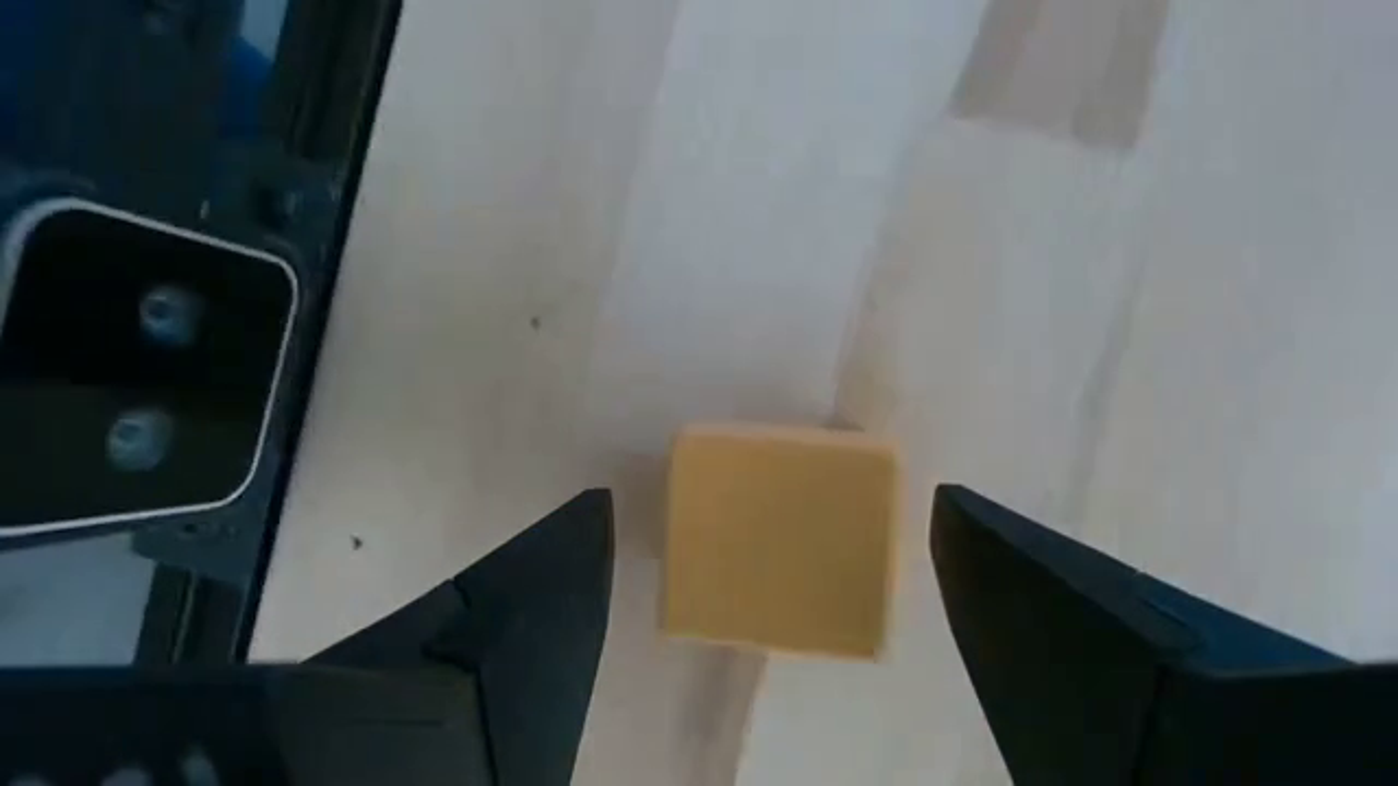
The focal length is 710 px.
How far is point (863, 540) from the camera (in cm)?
9.3
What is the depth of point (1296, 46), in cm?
11.6
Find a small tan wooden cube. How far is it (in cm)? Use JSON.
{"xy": [780, 538], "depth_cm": 9.4}
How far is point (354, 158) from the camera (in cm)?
13.0
